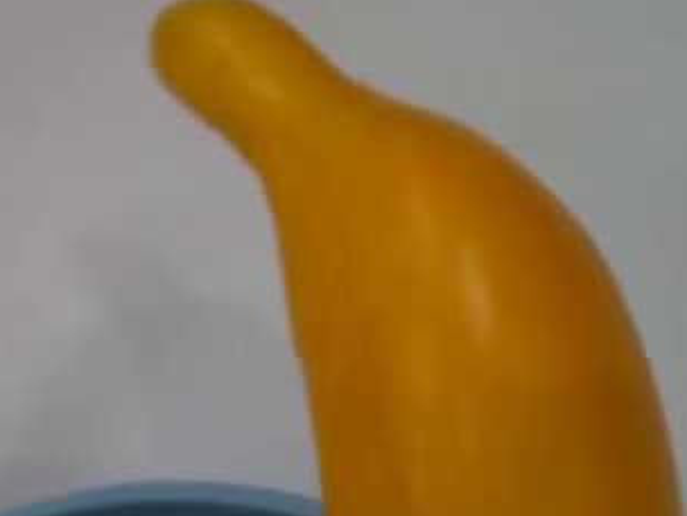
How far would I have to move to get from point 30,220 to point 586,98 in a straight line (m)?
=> 0.12 m
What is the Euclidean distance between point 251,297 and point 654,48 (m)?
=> 0.10 m
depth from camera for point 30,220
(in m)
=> 0.30 m
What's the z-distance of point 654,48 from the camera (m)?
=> 0.29 m
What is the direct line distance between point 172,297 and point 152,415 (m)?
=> 0.03 m
